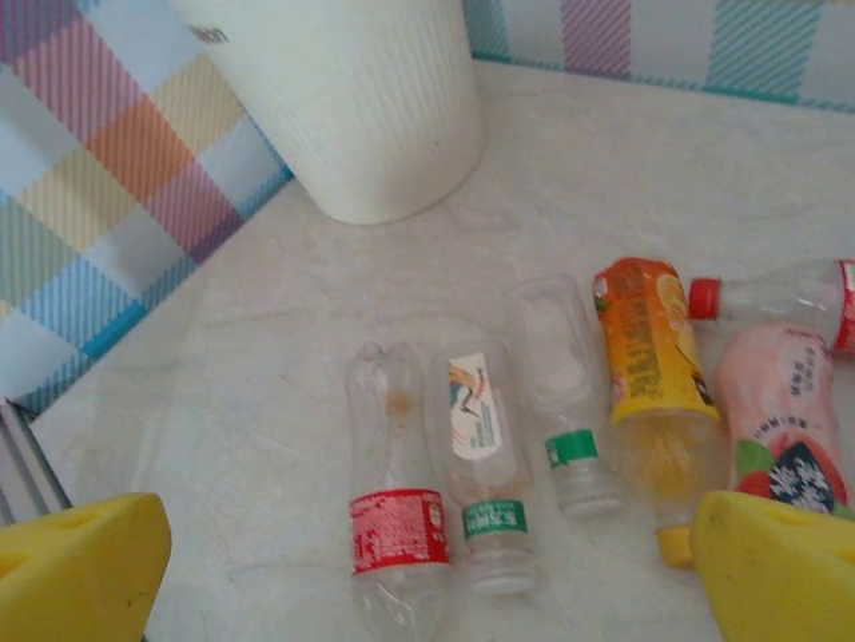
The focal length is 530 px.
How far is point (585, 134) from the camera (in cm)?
56.1
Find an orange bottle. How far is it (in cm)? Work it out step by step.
Location: (653, 368)
Opposite edges: (642, 259), (686, 567)
Size in the image = √((686 - 642)² + (567 - 259)²) = 311 px
Physical size ≈ 19.8 cm
Distance from the camera = focal length · physical size / size in the image = 530 · 19.8 / 311 = 33.7 cm
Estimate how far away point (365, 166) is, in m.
0.51
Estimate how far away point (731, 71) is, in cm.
53.4
